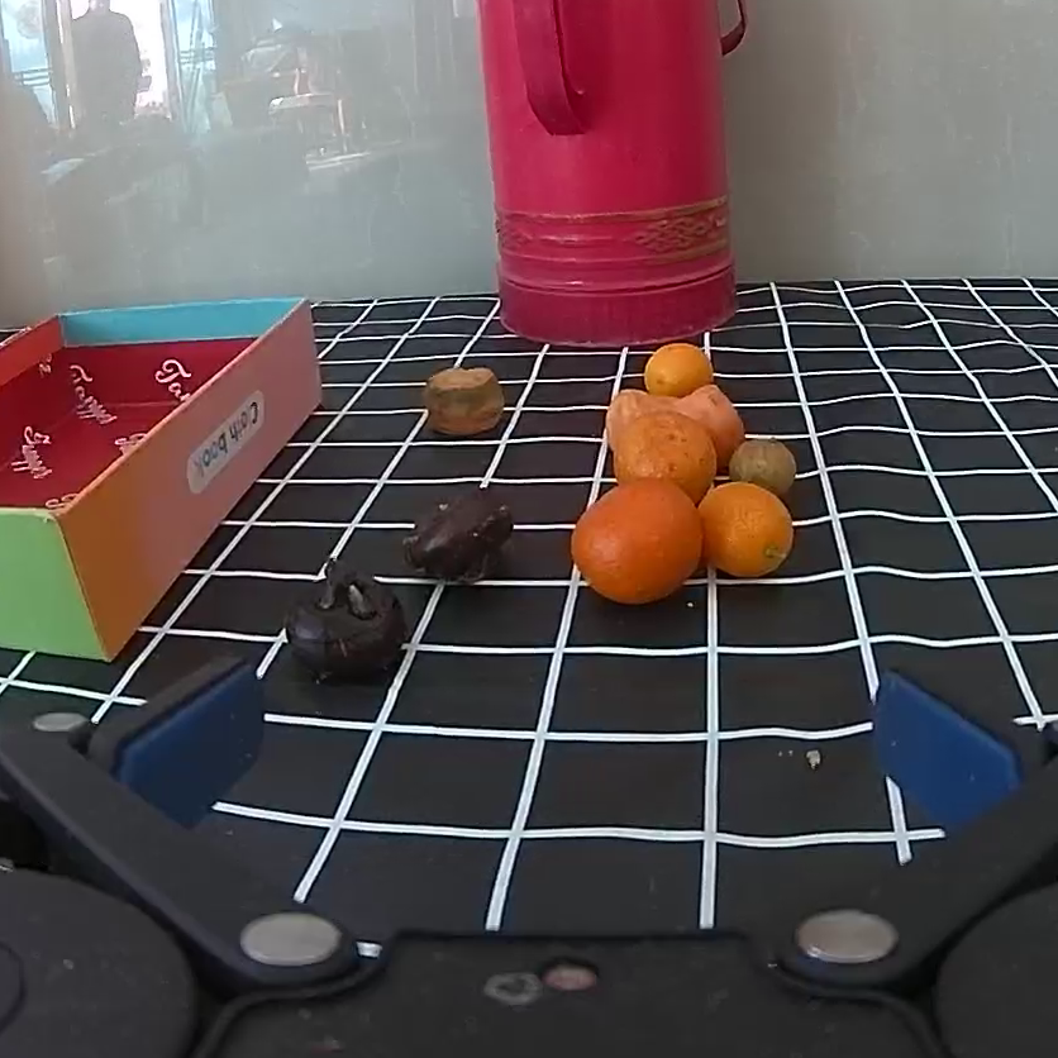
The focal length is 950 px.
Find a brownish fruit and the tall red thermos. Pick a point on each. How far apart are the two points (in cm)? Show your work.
Brownish fruit: at (461, 398), depth: about 42.1 cm
Tall red thermos: at (611, 55), depth: about 45.9 cm
Gap in the image plane: about 19.4 cm
Depth gap = 45.9 - 42.1 = 3.8 cm
Straight-line distance = sqrt(gap in the image plane^2 + depth gap^2) = sqrt(19.4^2 + 3.8^2) = 19.8 cm
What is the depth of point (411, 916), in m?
0.185
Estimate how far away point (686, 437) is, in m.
0.335
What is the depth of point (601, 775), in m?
0.225
